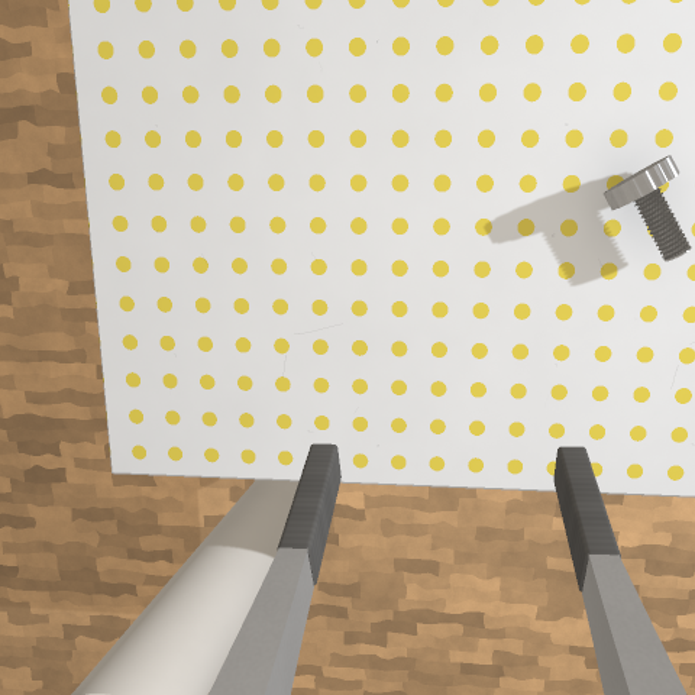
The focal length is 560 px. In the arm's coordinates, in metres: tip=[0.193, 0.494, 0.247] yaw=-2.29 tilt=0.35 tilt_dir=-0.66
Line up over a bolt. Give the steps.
Bolt: pixel (653, 206)
Spot straight below the gripper: (452, 339)
Error right in the image: about 0.109 m
Error up in the image: about 0.078 m
Image right, in the arm's axes = (cos(yaw), sin(yaw)) = (cos(-2.29), sin(-2.29)) = (-0.659, -0.752)
Image up, in the arm's axes = (-sin(yaw), cos(yaw)) = (0.752, -0.659)
Move = error right * image right + error up * image up = 0.109 * (-0.659, -0.752) + 0.078 * (0.752, -0.659) = (-0.013, -0.133) m
Goal = tip + move = (0.193, 0.494) + (-0.013, -0.133) = (0.180, 0.361) m
Length of the move = sqrt((-0.013)^2 + (-0.133)^2) = 0.134 m
Lined up before moving (within 0.02 m)? 0.134 >= 0.02, so no
